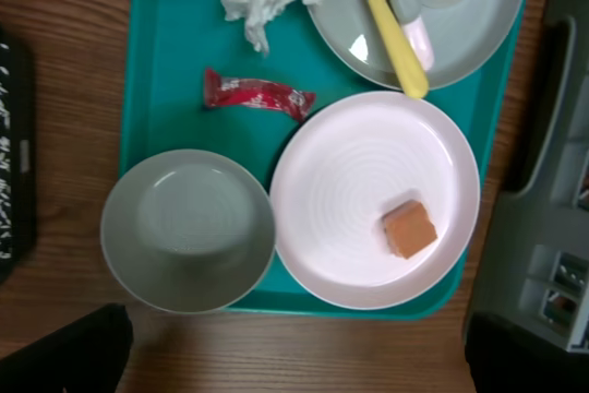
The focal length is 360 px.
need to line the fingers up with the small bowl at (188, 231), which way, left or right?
left

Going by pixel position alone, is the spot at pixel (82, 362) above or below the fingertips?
below

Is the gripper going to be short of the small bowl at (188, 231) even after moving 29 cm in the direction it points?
no

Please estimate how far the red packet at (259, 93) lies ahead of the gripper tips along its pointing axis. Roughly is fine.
21 cm

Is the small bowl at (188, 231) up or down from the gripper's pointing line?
down

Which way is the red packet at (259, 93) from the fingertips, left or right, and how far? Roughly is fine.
3 cm left

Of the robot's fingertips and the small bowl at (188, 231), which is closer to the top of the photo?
the small bowl at (188, 231)

